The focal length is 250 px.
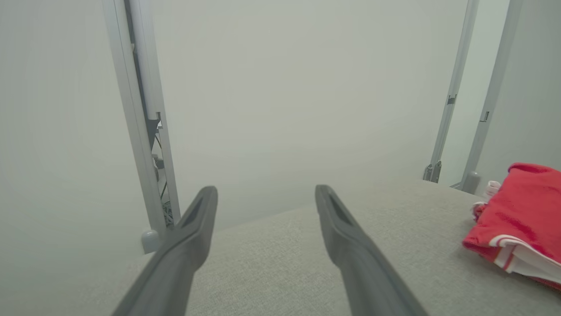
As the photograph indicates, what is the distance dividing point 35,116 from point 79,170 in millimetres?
120

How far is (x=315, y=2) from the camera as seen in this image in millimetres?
653

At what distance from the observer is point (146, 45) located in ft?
1.623

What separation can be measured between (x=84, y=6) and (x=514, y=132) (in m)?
1.232

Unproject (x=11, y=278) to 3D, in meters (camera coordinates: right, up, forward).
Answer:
(-0.555, -0.247, 0.443)

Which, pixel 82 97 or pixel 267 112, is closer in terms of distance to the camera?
pixel 82 97

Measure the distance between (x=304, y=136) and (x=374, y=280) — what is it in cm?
67.9

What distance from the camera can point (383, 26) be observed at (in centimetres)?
77.9

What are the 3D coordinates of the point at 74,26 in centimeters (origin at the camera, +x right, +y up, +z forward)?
(-36.8, 23.6, 42.3)

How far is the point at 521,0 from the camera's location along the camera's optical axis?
854 millimetres

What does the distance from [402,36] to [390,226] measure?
720 millimetres

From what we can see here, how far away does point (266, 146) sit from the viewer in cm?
67.8

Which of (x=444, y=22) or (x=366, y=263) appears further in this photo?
(x=444, y=22)

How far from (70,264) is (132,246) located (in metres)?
0.129

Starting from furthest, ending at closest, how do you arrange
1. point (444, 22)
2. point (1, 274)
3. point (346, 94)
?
point (444, 22)
point (346, 94)
point (1, 274)

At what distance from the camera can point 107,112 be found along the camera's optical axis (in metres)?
0.477

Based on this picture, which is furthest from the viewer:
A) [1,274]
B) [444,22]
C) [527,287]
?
[444,22]

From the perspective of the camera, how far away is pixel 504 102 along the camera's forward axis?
0.861 m

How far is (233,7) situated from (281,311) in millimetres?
595

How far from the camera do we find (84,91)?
451mm

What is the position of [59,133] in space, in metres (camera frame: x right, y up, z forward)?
(-0.420, 0.047, 0.444)

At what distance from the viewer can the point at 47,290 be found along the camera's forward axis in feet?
0.801

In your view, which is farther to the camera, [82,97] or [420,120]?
[420,120]
